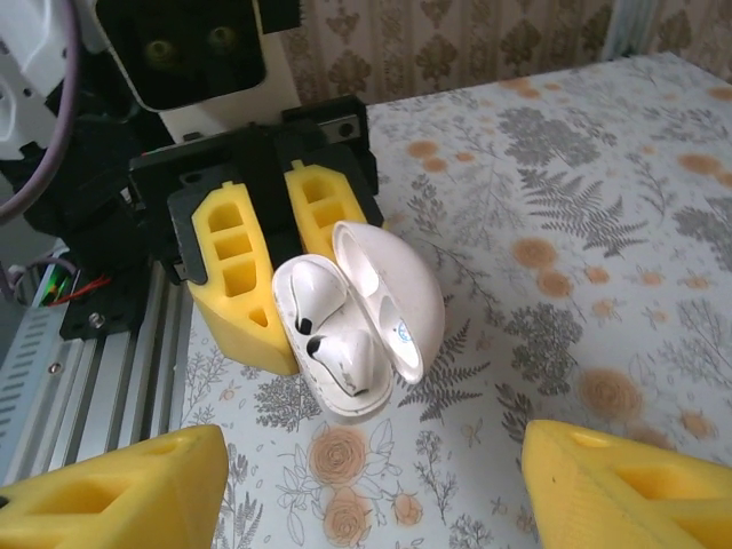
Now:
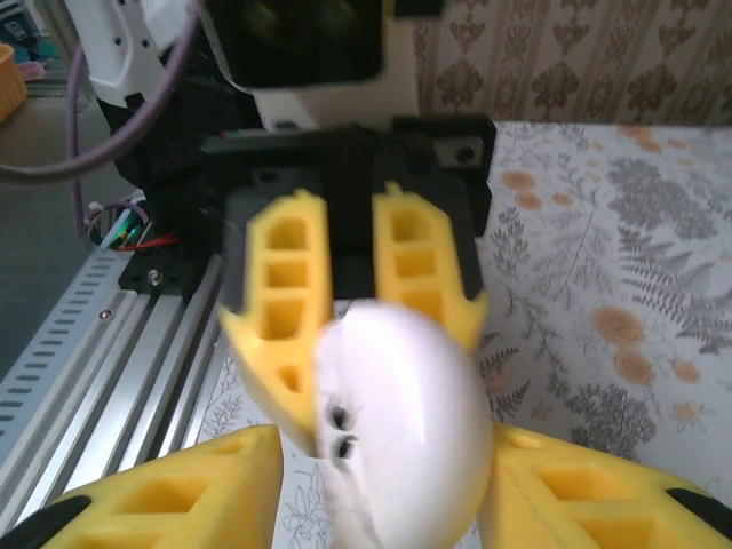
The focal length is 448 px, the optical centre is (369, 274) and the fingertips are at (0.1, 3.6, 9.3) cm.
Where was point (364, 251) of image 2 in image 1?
[285, 227]
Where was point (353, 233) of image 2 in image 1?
[273, 215]
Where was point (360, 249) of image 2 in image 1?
[282, 228]
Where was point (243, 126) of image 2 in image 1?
[151, 148]
